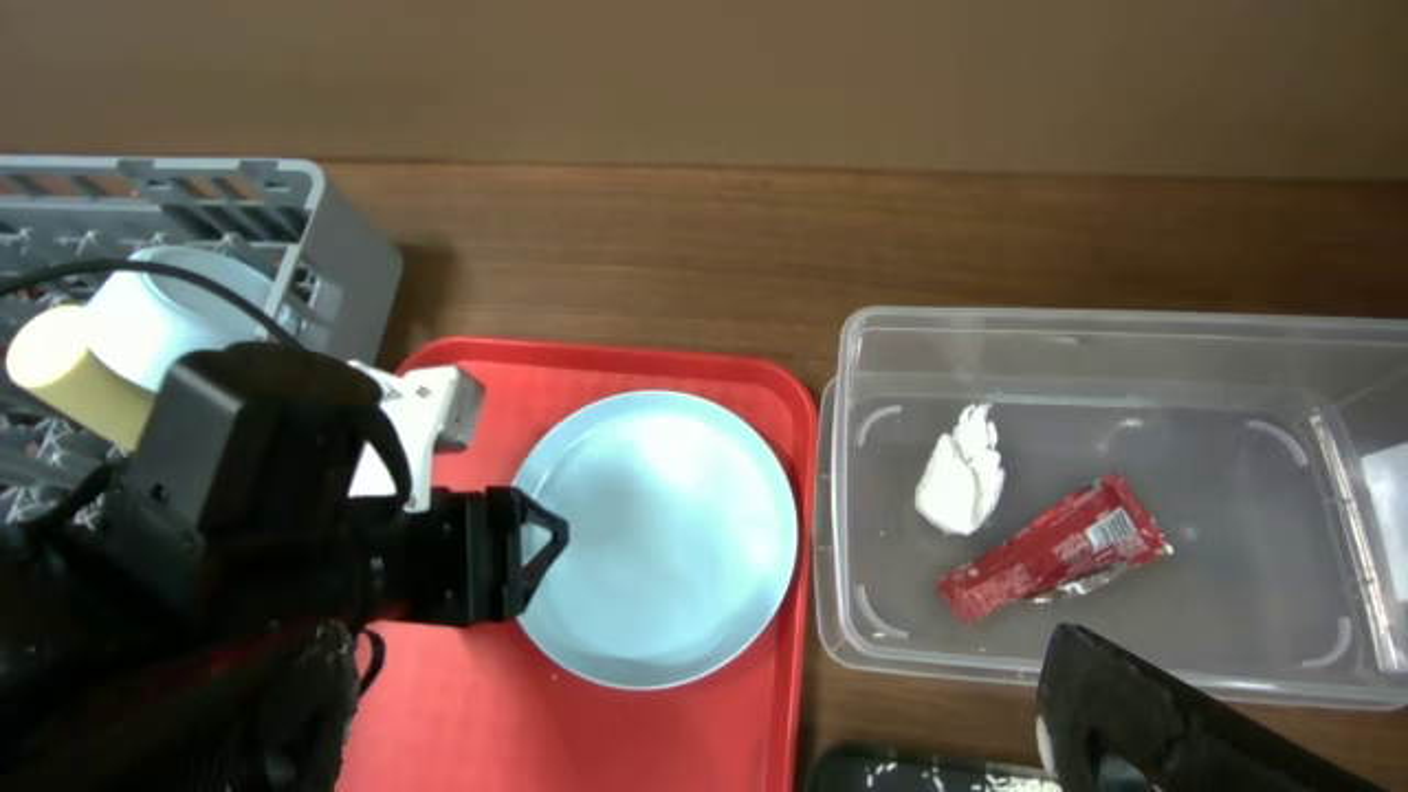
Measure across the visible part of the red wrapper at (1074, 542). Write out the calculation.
Physical size ≈ 13.1 cm
Opposite edges: (949, 600), (1145, 510)
Apparent size = √((1145 − 949)² + (600 − 510)²) = 216 px
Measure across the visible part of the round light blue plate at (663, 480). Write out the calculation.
Physical size ≈ 18.4 cm
Opposite edges: (651, 391), (665, 688)
Apparent size = √((665 − 651)² + (688 − 391)²) = 297 px
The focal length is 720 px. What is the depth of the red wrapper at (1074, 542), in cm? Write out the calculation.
Distance from the camera = focal length × physical size / apparent size = 720 × 13.1 / 216 = 43.7 cm
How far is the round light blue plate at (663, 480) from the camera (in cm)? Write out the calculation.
Distance from the camera = focal length × physical size / apparent size = 720 × 18.4 / 297 = 44.6 cm
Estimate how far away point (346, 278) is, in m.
0.50
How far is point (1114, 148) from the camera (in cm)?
51.1
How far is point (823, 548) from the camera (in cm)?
43.5
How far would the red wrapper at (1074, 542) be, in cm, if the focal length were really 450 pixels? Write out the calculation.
Distance from the camera = focal length × physical size / apparent size = 450 × 13.1 / 216 = 27.3 cm
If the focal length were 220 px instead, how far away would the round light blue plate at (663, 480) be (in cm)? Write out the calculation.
Distance from the camera = focal length × physical size / apparent size = 220 × 18.4 / 297 = 13.6 cm
